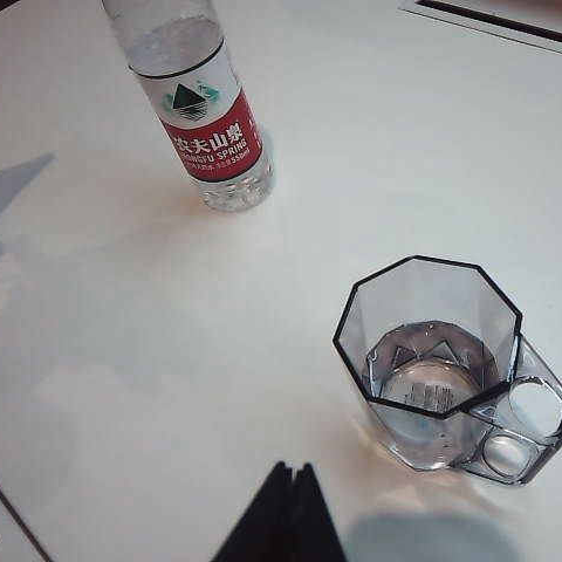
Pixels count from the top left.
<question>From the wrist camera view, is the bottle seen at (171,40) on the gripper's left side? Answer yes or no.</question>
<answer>yes</answer>
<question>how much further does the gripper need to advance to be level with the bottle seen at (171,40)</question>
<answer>about 11.0 inches</answer>
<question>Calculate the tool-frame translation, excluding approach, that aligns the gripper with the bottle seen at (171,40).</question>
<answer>3.9 inches to the left / 1.5 inches up</answer>
